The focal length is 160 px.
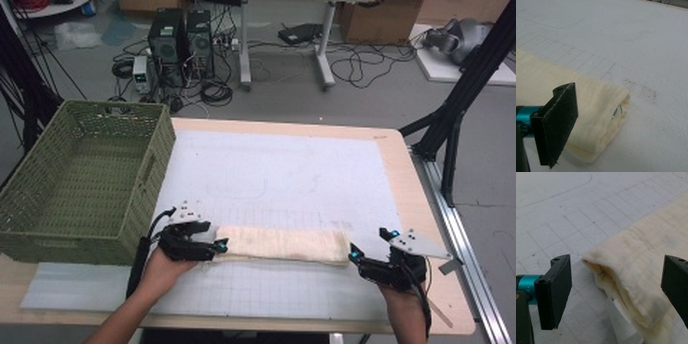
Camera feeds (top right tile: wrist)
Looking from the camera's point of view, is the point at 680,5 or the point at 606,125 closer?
the point at 606,125

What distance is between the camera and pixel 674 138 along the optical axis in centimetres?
15.1

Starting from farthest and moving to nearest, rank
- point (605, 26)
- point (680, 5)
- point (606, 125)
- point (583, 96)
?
point (680, 5), point (605, 26), point (583, 96), point (606, 125)

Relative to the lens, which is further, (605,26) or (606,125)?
(605,26)

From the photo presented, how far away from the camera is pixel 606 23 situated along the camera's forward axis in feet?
1.07

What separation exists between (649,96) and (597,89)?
0.210 feet

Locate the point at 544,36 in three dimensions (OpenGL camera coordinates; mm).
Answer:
(-100, 88, -294)

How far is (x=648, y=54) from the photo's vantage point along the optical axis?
247mm

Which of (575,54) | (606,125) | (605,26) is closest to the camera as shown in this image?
(606,125)

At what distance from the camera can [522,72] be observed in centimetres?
20.0

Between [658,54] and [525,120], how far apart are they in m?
0.22

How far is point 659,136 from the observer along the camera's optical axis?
15.3 centimetres

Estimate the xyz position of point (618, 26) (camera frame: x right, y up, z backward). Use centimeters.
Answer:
(3.3, 11.9, -31.4)

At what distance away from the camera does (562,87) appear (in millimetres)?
95

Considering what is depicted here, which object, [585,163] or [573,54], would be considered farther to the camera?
[573,54]

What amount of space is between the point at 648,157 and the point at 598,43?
0.648 ft

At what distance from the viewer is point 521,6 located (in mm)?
394

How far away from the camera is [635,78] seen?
21.1 cm

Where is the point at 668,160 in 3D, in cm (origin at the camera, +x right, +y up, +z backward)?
(6.0, -6.7, -13.7)

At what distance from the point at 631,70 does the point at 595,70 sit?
5.1 centimetres

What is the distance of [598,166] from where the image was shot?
0.454 ft

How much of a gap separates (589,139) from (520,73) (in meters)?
0.13

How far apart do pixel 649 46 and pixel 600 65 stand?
93 mm
